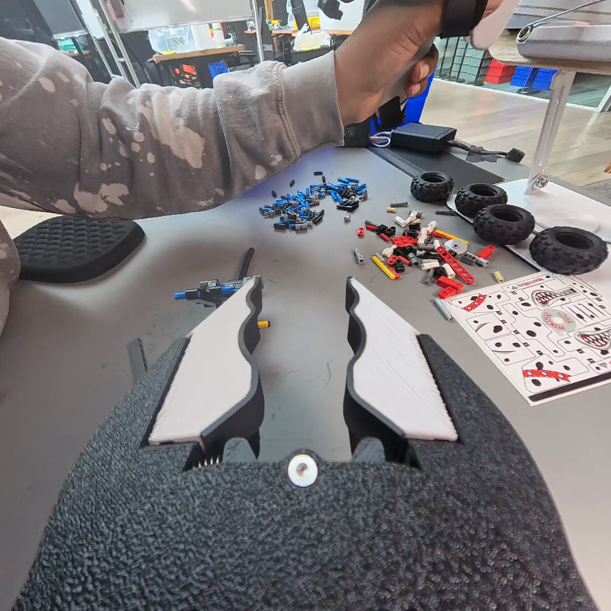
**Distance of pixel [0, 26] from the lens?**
Close to 275.9 centimetres.

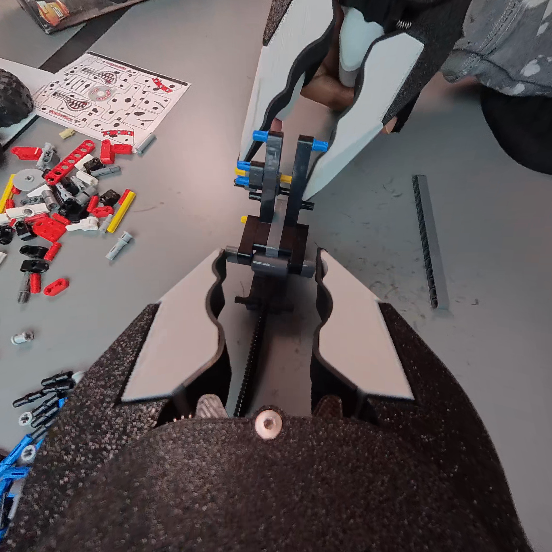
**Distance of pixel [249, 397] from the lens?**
Close to 14.9 centimetres.

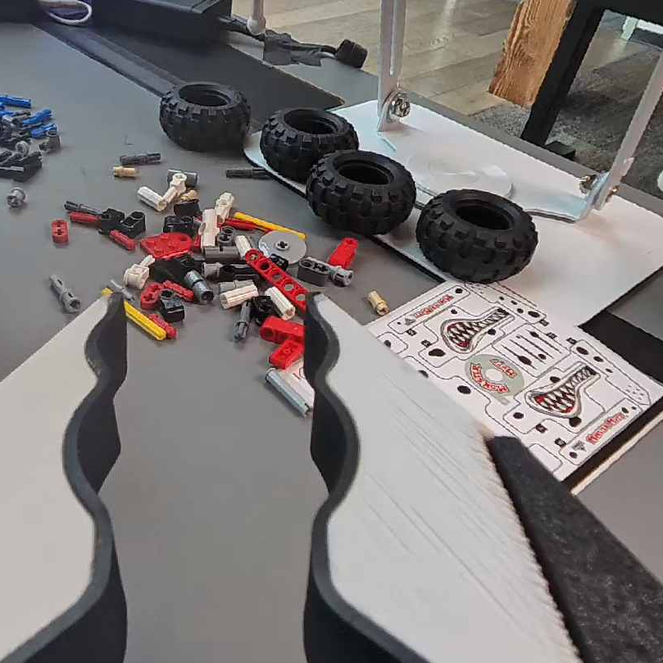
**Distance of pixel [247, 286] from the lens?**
Close to 29.7 centimetres.

